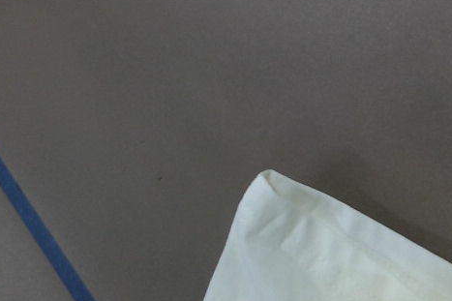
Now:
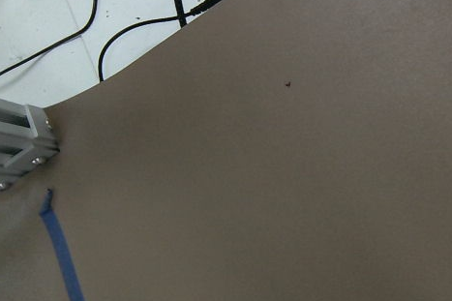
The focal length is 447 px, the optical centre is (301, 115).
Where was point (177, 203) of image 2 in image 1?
[66, 16]
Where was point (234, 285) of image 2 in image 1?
[142, 77]
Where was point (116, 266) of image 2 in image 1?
[18, 101]
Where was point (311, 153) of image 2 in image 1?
out of view
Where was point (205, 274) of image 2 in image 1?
[110, 77]
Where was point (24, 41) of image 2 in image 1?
out of view
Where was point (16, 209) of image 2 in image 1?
out of view
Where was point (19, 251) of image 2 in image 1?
out of view
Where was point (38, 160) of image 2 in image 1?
out of view
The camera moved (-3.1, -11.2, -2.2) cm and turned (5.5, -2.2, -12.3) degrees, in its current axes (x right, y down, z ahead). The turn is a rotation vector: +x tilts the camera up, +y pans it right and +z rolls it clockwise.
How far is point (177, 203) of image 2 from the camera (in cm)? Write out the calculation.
In image 1: (66, 16)
Lens distortion: small
Without the rotation = (66, 16) rotated by (-5.5, 2.2, 12.3) degrees = (113, 17)
Parallax in y = 17 - 203 = -186 px
Pixels from centre = 17 - 115 = -98 px
Depth = (focal length * move down - pixels from centre * move ahead) / parallax = (447 * (-11.2) - (-98) * (-2.2)) / (-186) = (-5006.4 - 215.6) / (-186) = -5222 / (-186) = 28.1 cm
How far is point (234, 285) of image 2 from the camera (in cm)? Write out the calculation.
In image 1: (142, 77)
Lens distortion: small
Without the rotation = (142, 77) rotated by (-5.5, 2.2, 12.3) degrees = (169, 89)
Parallax in y = 89 - 285 = -196 px
Pixels from centre = 89 - 115 = -26 px
Depth = (focal length * move down - pixels from centre * move ahead) / parallax = (447 * (-11.2) - (-26) * (-2.2)) / (-196) = (-5006.4 - 57.2) / (-196) = -5063.6 / (-196) = 25.8 cm
